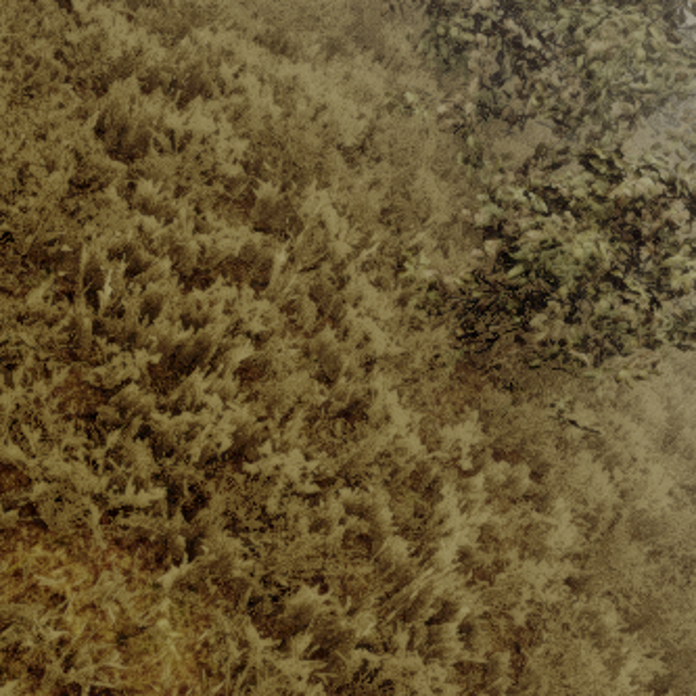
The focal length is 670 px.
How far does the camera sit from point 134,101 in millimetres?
5174

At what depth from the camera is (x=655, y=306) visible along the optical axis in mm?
4569

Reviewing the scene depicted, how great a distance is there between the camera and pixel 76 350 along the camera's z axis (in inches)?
158

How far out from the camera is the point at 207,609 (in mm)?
3437

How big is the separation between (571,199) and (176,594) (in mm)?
3722

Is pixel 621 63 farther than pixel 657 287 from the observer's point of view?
Yes

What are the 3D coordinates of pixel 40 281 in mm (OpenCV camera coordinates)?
(-1658, -368, 4158)

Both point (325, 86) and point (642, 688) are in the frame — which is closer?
point (642, 688)

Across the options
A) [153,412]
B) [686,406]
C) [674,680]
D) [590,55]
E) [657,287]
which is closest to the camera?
[153,412]

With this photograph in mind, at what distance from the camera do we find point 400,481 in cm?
424

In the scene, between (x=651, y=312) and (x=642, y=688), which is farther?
(x=651, y=312)

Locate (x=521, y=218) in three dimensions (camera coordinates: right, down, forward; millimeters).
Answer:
(1555, -1144, 5747)

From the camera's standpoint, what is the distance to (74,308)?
13.3ft

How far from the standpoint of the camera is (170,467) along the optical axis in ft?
11.8

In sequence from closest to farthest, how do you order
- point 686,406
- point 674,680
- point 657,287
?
point 674,680 < point 657,287 < point 686,406

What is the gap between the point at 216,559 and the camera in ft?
10.5

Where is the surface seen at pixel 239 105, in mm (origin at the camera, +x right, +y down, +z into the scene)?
(-781, -1875, 5493)

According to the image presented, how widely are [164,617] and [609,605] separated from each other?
2.93m

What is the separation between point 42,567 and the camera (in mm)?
3285

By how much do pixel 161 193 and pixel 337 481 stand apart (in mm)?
2226

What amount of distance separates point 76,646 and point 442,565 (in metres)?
1.93

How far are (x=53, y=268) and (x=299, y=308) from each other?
1536 mm

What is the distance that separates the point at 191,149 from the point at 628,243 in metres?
3.30
